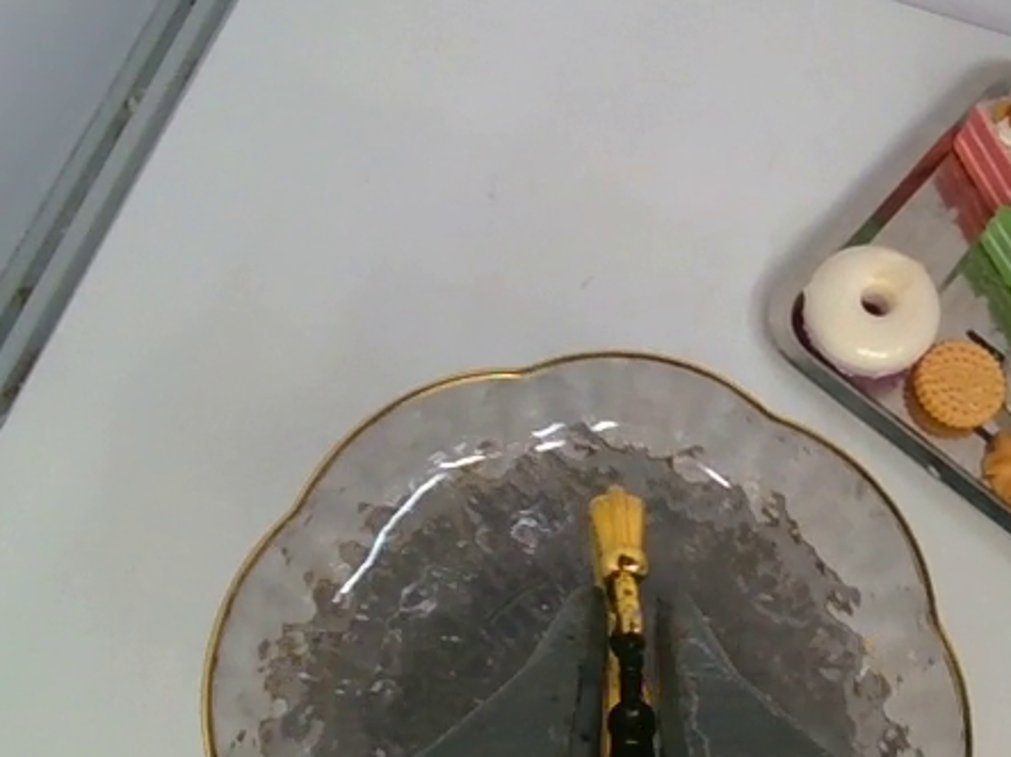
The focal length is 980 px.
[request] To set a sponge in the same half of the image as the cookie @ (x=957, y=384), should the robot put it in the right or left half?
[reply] right
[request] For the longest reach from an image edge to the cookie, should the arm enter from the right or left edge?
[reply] left
